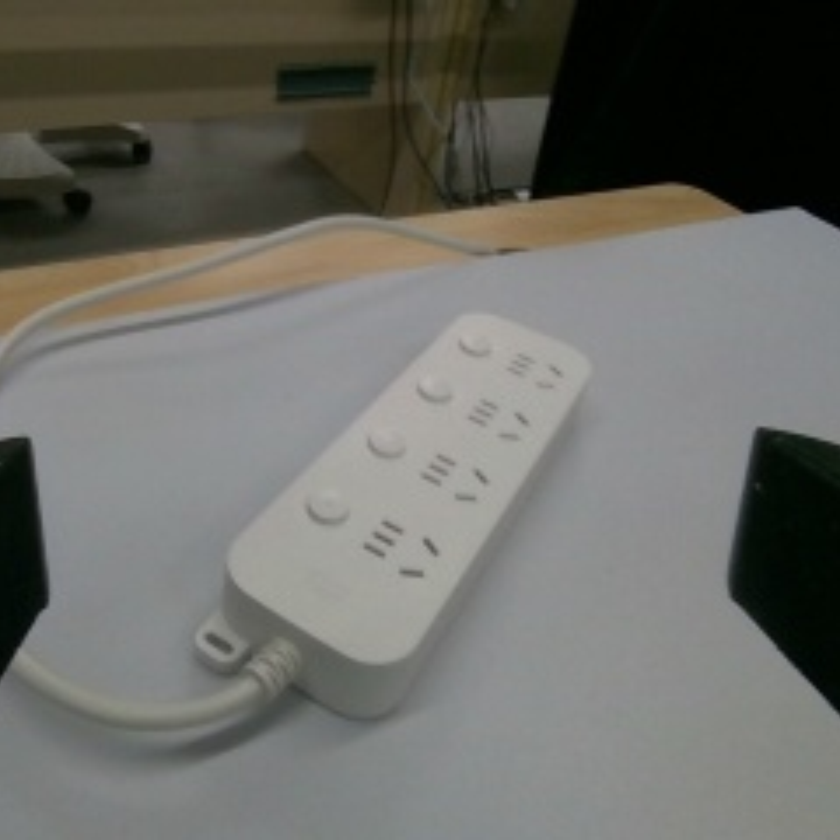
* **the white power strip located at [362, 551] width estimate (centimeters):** 6.8
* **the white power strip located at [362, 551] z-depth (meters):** 0.249
